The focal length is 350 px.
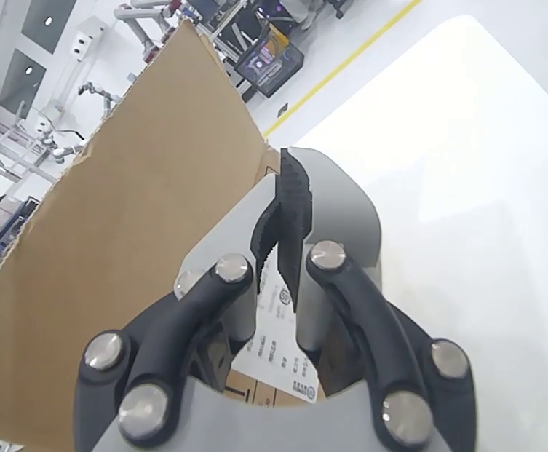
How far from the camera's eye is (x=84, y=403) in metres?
0.069

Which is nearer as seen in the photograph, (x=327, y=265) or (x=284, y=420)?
(x=284, y=420)

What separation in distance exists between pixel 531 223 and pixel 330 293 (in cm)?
29.3

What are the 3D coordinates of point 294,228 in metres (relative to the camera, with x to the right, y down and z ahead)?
(0.005, 0.001, 0.110)

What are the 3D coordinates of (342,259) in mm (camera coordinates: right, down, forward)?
(16, 8, 86)

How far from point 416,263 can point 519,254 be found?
0.101 metres

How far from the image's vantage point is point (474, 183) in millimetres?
357

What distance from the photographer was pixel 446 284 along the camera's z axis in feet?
1.077

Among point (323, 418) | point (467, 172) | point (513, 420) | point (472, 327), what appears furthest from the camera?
point (467, 172)

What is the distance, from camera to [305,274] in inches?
3.47

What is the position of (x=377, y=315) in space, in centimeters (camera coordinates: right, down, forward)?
(2.1, 1.9, 7.6)

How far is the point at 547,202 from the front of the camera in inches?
11.26

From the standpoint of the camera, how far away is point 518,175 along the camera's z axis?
0.320 meters

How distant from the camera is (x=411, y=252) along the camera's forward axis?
379mm

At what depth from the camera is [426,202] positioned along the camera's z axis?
397 mm

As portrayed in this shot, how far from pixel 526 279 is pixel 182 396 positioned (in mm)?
299

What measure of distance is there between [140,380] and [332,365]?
4.6cm

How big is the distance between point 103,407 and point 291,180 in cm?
7.5

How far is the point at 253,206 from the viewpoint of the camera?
113mm

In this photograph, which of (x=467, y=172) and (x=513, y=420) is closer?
(x=513, y=420)

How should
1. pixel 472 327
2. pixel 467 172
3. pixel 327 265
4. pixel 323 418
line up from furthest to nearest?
pixel 467 172 > pixel 472 327 > pixel 327 265 > pixel 323 418

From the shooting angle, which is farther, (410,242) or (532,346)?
(410,242)
